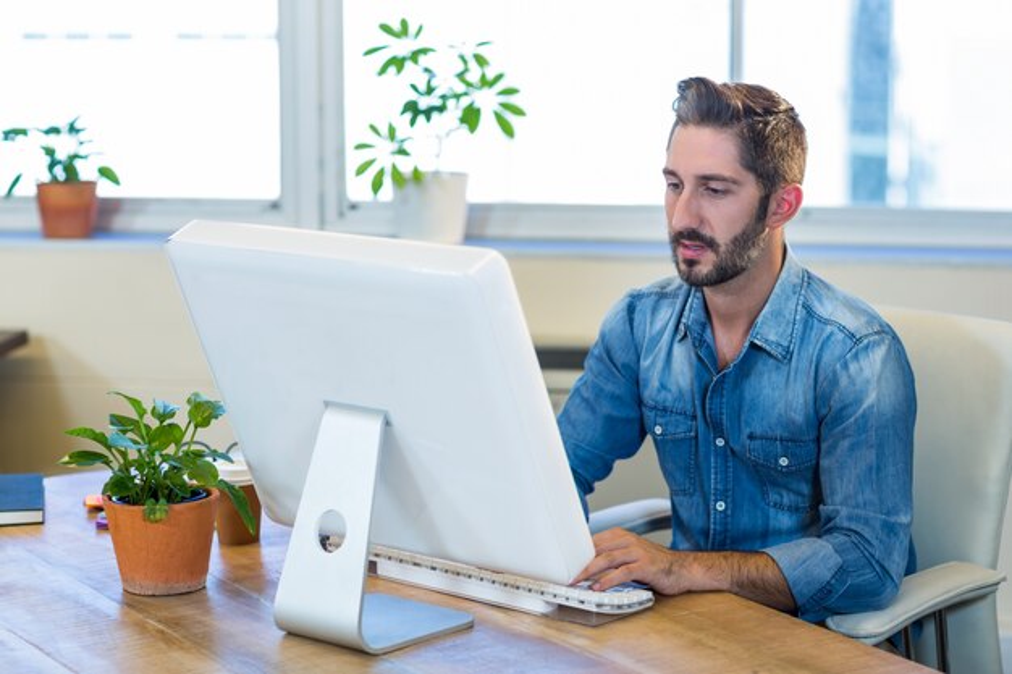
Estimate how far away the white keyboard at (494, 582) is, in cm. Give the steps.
Edges: (369, 566), (643, 610)
True size: about 33.6 cm
Apparent size = sqrt((643 - 369)^2 + (610 - 566)^2) = 278 px
Focal length: about 2290 px
Depth = focal length * true size / apparent size = 2290 * 33.6 / 278 = 276.8 cm
